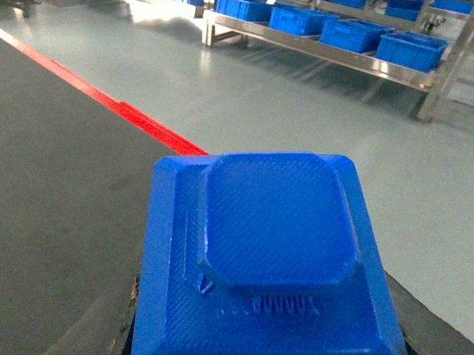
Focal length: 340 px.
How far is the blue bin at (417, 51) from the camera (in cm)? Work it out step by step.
True size ≈ 38.5 cm
Endpoints: (380, 41), (440, 57)
Size in the image = √((440 - 380)² + (57 - 41)²) = 62 px
Depth = focal length · true size / size in the image = 340 · 38.5 / 62 = 211.1 cm
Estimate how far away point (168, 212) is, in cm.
6.9
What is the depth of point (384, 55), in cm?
226.7
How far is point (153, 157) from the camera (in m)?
0.50
